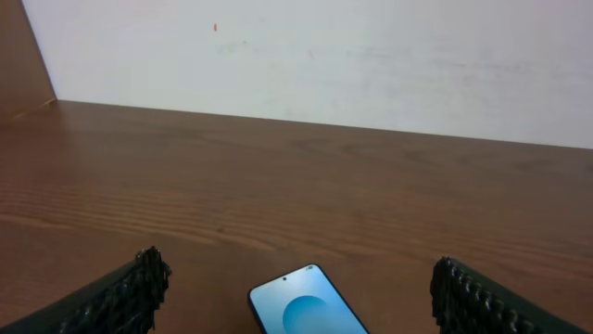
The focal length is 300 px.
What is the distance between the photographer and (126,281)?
8.2 centimetres

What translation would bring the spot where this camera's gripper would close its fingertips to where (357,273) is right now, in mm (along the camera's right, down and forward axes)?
(60, 73, 209)

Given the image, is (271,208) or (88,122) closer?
(271,208)

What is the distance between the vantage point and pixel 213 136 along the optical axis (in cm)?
53.9

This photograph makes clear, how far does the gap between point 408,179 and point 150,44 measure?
518 mm

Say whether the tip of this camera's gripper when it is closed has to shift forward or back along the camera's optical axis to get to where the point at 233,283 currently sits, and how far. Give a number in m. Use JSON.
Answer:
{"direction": "forward", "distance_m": 0.188}

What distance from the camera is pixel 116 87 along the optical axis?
60.6cm

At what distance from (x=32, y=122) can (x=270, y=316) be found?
1.886 ft

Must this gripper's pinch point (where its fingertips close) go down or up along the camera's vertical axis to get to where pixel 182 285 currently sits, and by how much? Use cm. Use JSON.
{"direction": "down", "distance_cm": 7.6}

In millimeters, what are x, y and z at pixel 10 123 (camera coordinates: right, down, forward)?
(-509, -77, 526)

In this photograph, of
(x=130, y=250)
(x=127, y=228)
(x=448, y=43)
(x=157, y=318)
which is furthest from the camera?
(x=448, y=43)

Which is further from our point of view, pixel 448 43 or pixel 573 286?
pixel 448 43

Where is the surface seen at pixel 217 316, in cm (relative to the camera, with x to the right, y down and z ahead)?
(-7.0, 12.7, 25.5)

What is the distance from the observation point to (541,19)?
0.503 meters

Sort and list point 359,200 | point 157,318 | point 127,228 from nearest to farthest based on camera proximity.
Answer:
1. point 157,318
2. point 127,228
3. point 359,200

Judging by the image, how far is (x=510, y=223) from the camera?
389 millimetres

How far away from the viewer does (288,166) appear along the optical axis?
470 mm

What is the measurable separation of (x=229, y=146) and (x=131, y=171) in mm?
154

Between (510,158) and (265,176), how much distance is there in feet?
1.490

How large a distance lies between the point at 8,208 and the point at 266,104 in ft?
1.356

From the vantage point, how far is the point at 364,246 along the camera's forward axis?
0.337 meters

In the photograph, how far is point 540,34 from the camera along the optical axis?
51.5 centimetres

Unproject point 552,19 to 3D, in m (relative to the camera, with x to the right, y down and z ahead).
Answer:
(0.427, -0.248, 0.502)

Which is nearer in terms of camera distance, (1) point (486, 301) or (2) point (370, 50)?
(1) point (486, 301)

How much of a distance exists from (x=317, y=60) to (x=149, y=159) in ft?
1.098

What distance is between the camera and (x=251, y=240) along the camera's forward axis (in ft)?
1.088

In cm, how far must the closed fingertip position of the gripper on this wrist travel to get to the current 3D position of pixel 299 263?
22.4
